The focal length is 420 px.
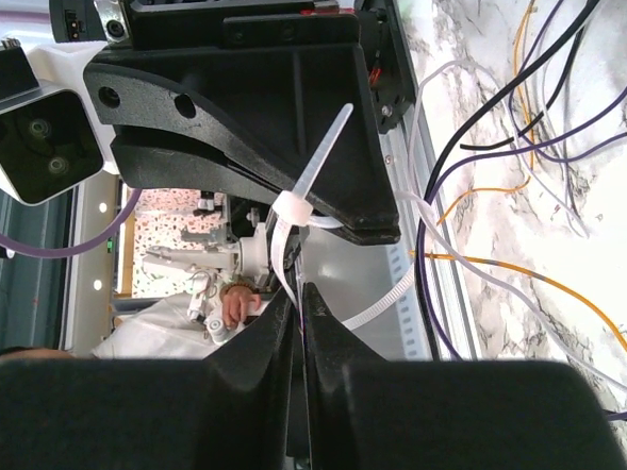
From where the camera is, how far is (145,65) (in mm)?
144

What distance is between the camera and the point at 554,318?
244 mm

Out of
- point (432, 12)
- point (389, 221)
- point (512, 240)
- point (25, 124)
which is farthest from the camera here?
point (432, 12)

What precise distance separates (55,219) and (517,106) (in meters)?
4.040

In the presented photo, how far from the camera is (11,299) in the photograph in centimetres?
338.3

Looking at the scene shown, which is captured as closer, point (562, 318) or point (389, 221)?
point (389, 221)

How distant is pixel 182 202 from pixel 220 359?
4184mm

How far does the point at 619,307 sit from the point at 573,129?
9.8cm

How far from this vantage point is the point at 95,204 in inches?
153.63

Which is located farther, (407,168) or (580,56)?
(407,168)

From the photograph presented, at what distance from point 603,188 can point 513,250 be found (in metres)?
0.072

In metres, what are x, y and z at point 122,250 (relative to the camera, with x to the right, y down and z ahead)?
(-1.837, 0.149, 3.980)

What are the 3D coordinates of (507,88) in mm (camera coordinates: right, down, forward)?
(125, -94, 271)

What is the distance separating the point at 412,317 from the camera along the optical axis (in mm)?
411

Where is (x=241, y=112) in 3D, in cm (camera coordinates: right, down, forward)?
(-2.4, -4.1, 13.9)

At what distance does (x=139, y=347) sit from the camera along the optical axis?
1.121m

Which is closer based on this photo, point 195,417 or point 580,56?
point 195,417

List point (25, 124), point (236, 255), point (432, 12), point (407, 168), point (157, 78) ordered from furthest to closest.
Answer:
point (236, 255) → point (407, 168) → point (432, 12) → point (25, 124) → point (157, 78)

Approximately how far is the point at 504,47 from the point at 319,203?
23.9 centimetres

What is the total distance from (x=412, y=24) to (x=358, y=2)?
4.32 inches

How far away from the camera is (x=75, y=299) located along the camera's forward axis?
366.7cm

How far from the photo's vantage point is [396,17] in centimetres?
42.5

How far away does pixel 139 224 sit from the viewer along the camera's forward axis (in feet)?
13.331
